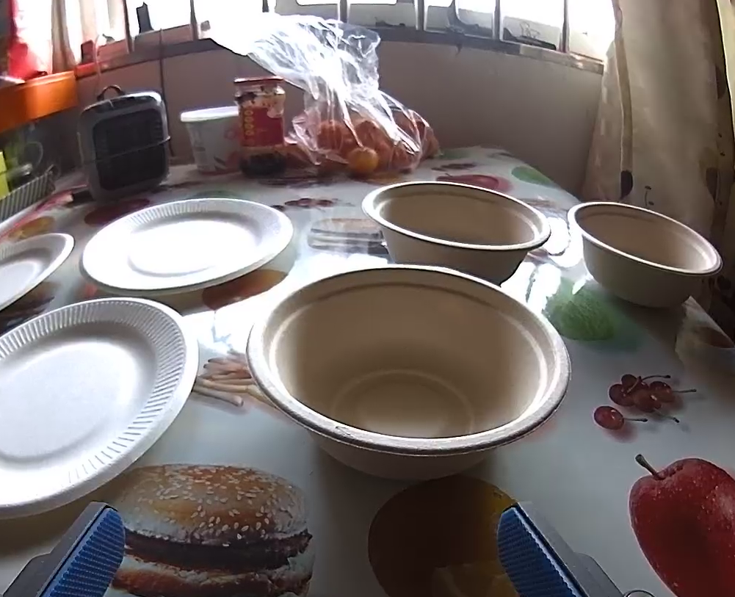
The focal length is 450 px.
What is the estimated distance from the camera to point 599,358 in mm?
252

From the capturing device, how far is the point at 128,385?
8.37 inches

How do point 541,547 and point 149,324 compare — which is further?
point 149,324

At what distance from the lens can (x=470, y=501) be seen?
0.163 meters

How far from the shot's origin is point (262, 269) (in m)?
0.330

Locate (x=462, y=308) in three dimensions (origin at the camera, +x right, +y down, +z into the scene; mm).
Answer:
(48, 4, 226)

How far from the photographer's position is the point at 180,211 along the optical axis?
0.404m

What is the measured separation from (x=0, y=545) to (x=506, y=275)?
314 millimetres

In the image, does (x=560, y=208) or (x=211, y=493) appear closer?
(x=211, y=493)

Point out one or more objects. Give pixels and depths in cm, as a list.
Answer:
- jar (259,123): 54.1 cm
- table (566,501): 16.3 cm

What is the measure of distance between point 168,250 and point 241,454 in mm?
228

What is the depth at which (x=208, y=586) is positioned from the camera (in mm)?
124

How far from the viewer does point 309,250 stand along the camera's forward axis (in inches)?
14.19

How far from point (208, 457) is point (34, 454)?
0.092 metres

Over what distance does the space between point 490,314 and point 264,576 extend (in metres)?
0.155

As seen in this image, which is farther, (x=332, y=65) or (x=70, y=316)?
(x=332, y=65)

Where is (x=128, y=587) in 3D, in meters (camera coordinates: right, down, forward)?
(-0.082, 0.099, 0.118)

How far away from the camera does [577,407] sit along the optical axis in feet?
0.703
